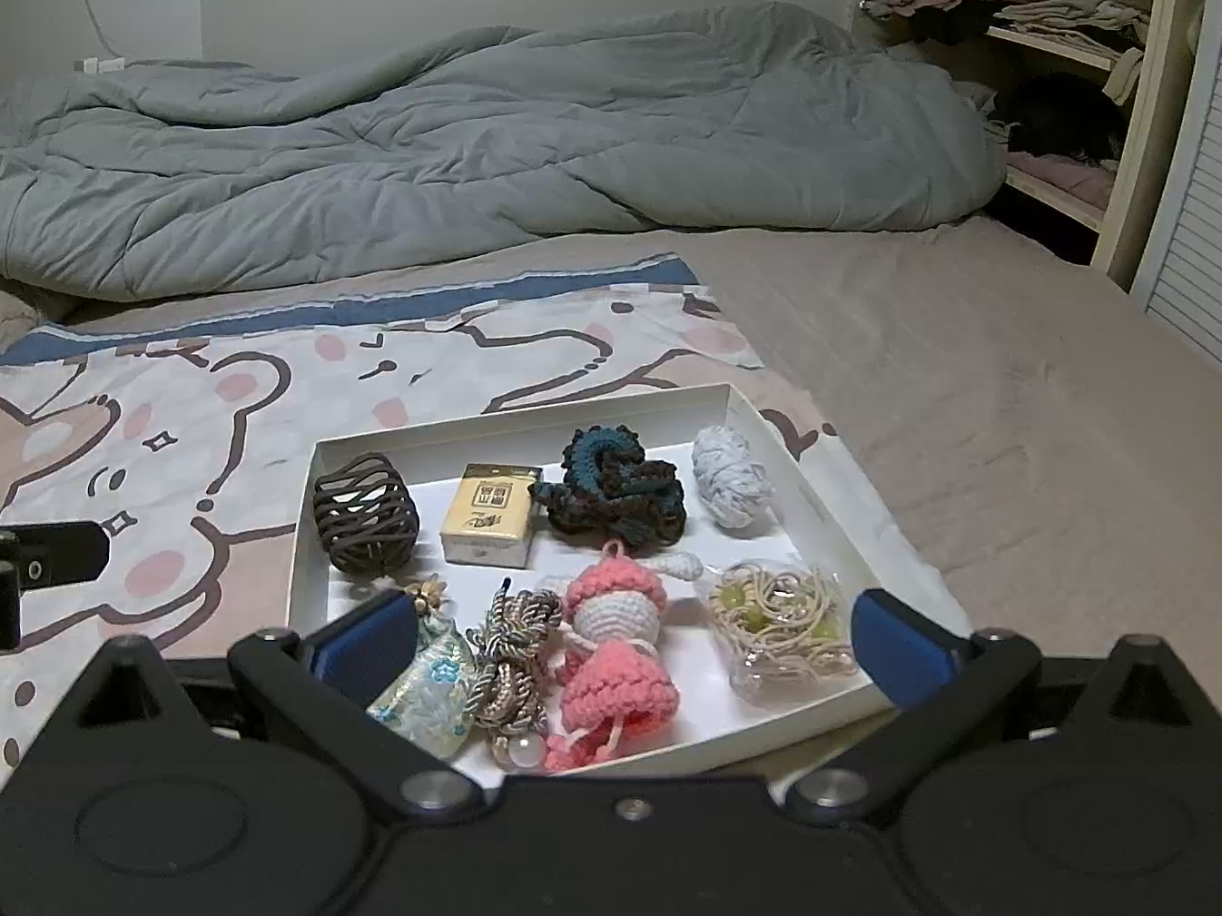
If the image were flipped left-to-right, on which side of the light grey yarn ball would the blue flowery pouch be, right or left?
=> right
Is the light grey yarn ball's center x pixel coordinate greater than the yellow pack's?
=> yes
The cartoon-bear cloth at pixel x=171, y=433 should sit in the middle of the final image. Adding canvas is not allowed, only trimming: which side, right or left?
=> right
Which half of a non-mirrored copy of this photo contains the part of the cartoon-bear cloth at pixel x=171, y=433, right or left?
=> left
